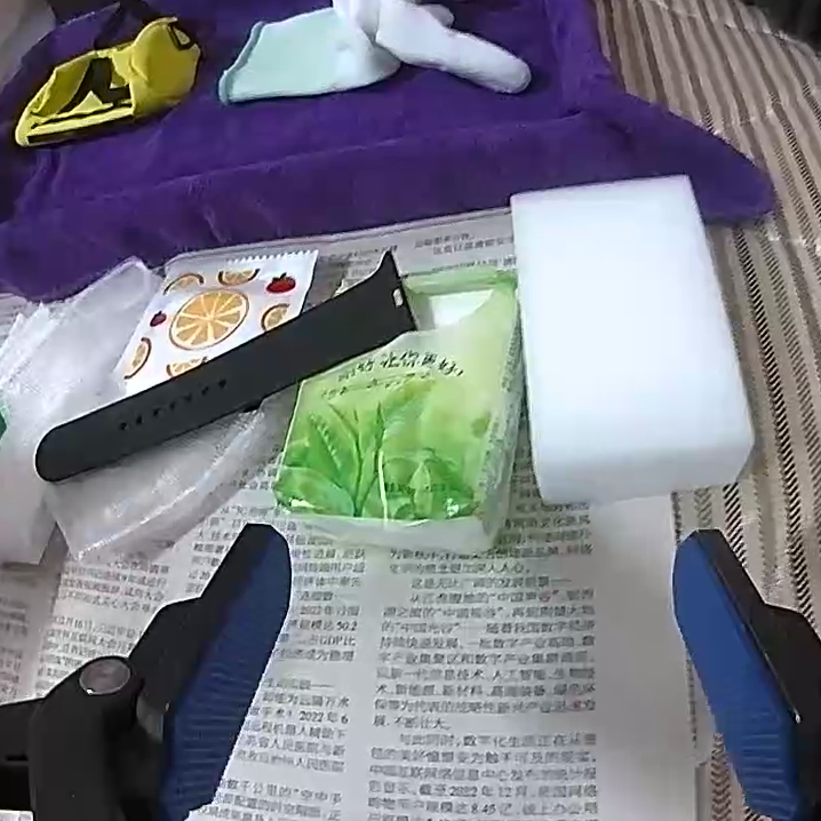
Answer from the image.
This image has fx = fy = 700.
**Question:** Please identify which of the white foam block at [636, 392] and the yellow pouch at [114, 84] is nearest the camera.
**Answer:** white foam block

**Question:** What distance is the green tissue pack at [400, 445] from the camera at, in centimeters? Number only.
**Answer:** 16.3

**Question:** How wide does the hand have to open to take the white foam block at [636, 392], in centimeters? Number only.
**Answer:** 5.0

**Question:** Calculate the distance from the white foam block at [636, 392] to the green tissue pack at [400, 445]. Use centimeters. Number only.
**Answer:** 5.6

